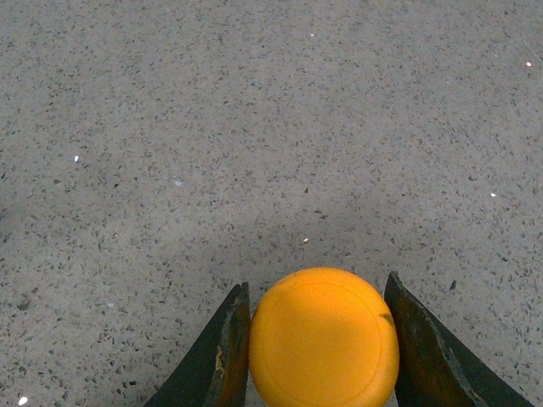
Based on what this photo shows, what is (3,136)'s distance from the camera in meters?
0.206

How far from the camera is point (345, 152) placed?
216mm

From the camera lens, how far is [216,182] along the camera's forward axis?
0.200 metres

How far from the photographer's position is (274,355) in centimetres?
8.1

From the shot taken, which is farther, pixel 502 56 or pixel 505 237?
pixel 502 56

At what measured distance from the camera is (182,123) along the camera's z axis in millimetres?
219

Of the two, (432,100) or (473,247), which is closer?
(473,247)

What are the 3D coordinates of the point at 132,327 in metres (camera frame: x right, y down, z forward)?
(-0.061, 0.055, 0.160)

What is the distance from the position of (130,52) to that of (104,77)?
0.027m

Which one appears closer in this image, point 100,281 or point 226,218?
point 100,281

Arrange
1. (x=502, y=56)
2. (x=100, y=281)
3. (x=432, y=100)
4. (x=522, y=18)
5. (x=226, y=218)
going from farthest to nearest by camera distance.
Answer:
(x=522, y=18)
(x=502, y=56)
(x=432, y=100)
(x=226, y=218)
(x=100, y=281)

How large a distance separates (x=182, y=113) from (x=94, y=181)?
2.55 inches

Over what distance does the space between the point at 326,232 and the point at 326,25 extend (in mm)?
171

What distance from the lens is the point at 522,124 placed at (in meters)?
0.235

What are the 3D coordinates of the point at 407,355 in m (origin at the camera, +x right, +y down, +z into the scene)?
(0.029, 0.033, 0.077)

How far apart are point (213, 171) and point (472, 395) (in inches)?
6.52

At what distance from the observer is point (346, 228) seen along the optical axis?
19.1 cm

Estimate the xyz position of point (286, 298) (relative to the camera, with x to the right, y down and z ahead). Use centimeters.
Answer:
(0.4, 2.3, 8.7)

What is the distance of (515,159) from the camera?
220mm

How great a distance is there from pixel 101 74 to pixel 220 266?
0.151m

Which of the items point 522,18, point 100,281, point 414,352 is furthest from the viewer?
point 522,18

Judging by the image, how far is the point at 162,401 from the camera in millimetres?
60

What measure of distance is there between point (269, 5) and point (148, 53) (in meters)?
0.101
